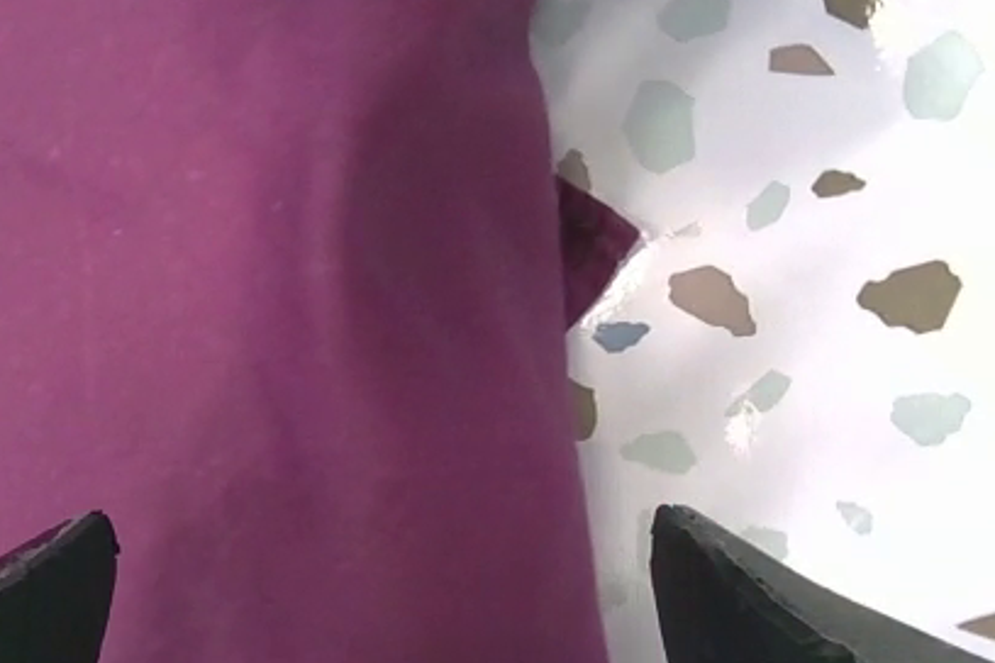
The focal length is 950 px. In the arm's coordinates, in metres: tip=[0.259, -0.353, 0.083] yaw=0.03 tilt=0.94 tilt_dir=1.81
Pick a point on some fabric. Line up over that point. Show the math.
Fabric: at (84, 198)
Going straight down, the gripper lands at: (411, 520)
Offset right in the image ≈ -0.062 m
Offset up in the image ≈ 0.059 m
Image right, in the arm's axes = (cos(yaw), sin(yaw)) = (cos(0.03), sin(0.03)) = (1.000, 0.030)
Image up, in the arm's axes = (-sin(yaw), cos(yaw)) = (-0.030, 1.000)
Move = offset right × image right + offset up × image up = -0.062 × (1.000, 0.030) + 0.059 × (-0.030, 1.000) = (-0.064, 0.057) m
New position = tip + move = (0.259, -0.353) + (-0.064, 0.057) = (0.195, -0.296) m
Distance to move = √((-0.064)² + 0.057²) = 0.086 m
Lined up already (within 0.02 m)? 0.086 ≥ 0.02, so no
